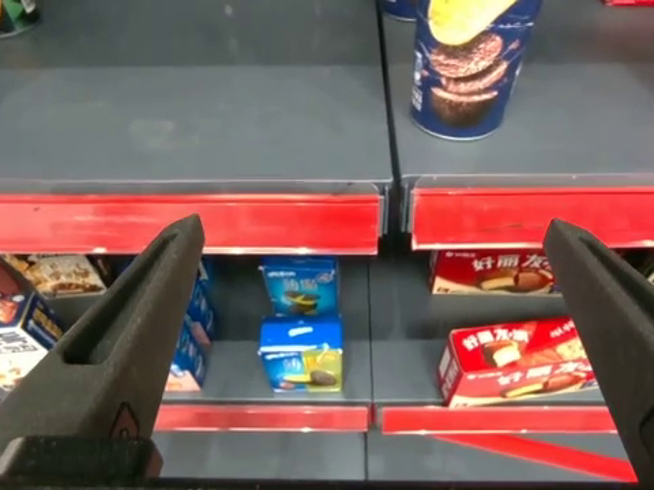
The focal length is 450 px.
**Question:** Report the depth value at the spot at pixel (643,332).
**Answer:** 3.2 in

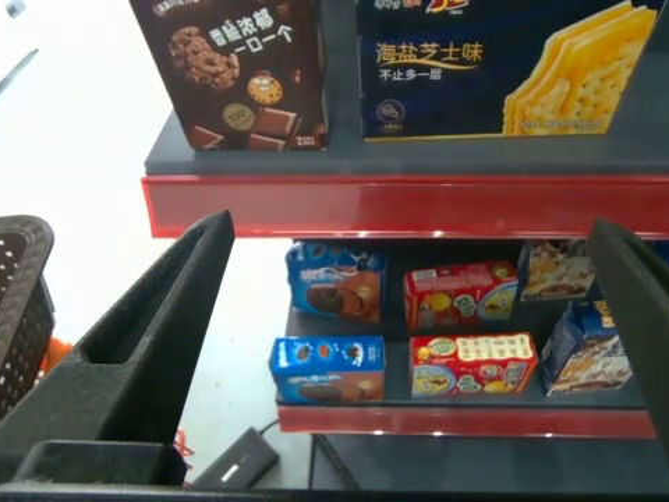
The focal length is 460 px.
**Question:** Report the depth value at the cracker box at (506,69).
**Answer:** 9.7 in

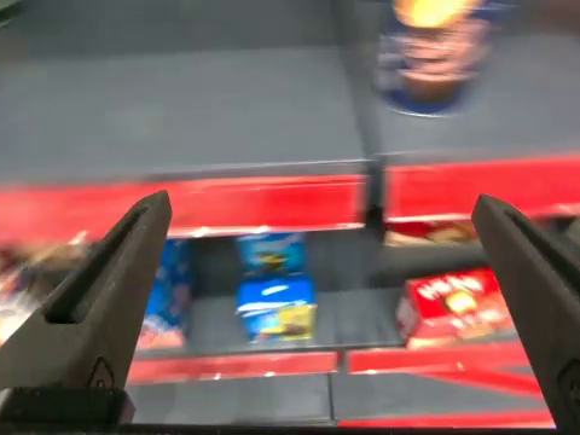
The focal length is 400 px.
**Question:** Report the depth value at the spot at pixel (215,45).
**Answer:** 13.9 in

